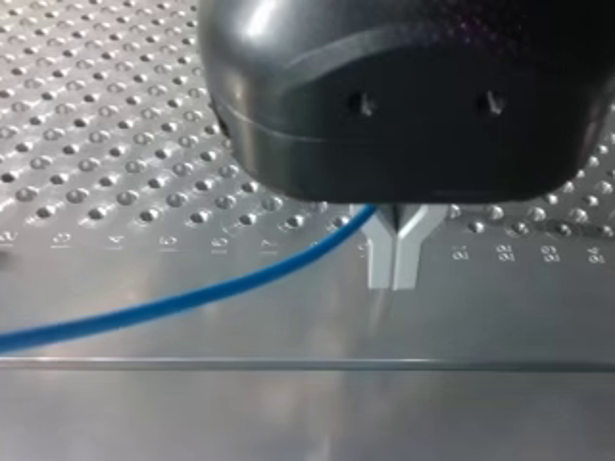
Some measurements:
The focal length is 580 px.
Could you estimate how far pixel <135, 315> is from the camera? I'd say 210 mm.
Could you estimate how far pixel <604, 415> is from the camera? I'd say 193 mm.
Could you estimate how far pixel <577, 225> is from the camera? I'd say 258 mm.
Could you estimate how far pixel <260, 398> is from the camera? I'd say 192 mm.
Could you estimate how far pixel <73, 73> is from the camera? I'd say 314 mm.
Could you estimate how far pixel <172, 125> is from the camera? I'd say 291 mm.
